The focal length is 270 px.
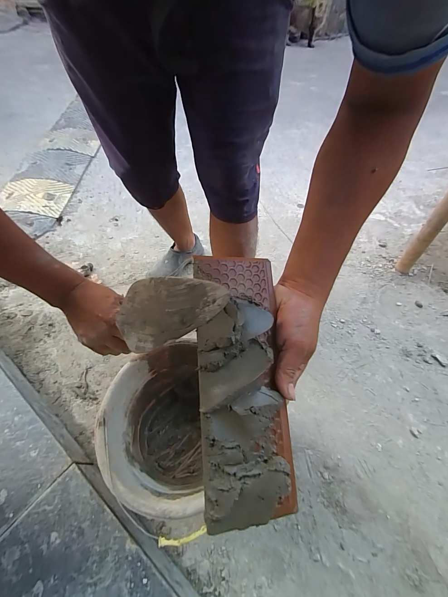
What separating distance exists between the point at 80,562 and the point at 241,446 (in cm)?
42.9

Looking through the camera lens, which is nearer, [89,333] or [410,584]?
[89,333]

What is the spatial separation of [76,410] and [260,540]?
1.643 ft

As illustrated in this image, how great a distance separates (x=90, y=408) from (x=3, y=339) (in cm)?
34.7

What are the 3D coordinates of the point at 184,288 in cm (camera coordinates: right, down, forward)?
(-4.1, -1.0, 28.1)

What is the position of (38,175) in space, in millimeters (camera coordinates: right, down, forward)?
(-882, -584, 1268)

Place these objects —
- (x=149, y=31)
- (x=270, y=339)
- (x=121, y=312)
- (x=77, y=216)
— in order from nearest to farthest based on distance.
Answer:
(x=270, y=339) < (x=121, y=312) < (x=149, y=31) < (x=77, y=216)

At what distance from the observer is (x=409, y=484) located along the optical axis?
59.7 centimetres

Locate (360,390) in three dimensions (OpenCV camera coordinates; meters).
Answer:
(0.377, 0.254, 0.737)

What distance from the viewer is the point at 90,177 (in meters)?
1.360

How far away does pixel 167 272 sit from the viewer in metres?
0.938

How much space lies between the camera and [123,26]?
1.276ft

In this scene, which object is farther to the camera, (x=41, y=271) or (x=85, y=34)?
(x=85, y=34)

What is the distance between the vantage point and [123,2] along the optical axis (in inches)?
14.52

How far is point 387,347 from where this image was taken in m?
0.846

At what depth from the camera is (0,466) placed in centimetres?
50.1

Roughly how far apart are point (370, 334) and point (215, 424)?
0.793 m

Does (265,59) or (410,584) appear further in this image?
(410,584)

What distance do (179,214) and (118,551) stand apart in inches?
30.36

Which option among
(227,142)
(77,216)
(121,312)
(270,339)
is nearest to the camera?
(270,339)

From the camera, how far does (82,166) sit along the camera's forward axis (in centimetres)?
137.9

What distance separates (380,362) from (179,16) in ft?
2.969

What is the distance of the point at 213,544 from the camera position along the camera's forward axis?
52.7 cm
